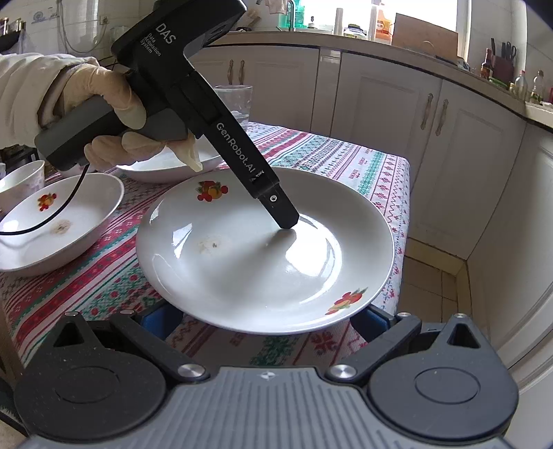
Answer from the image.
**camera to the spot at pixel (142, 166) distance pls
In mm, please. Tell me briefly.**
Maybe 347 millimetres.

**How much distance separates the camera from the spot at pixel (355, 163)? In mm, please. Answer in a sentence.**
It's roughly 400 millimetres from the lens.

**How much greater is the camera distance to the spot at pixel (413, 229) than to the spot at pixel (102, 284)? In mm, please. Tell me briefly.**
Estimated 815 millimetres.

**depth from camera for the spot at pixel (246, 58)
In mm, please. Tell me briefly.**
Looks like 908 millimetres.

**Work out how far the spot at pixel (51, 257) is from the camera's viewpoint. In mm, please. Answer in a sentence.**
It's about 148 millimetres away.

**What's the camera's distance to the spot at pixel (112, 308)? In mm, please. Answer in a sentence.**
The spot at pixel (112, 308) sits about 159 millimetres away.

